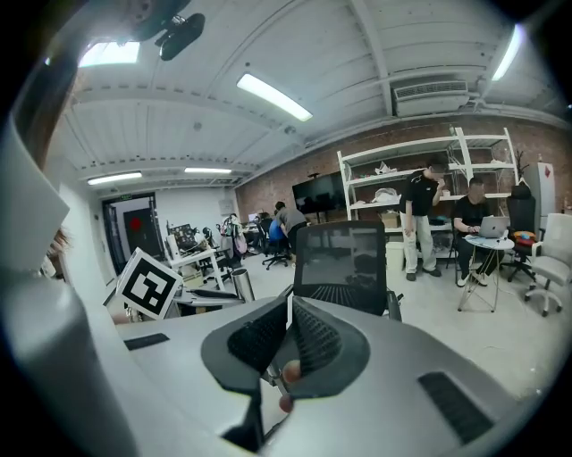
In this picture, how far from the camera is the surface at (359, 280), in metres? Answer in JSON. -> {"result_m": 0.61}
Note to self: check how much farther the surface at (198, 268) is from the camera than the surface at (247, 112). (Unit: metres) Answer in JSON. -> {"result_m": 0.71}
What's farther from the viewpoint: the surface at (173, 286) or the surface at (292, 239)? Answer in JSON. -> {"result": "surface at (292, 239)"}
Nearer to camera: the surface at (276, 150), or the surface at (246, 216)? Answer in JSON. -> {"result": "surface at (276, 150)"}
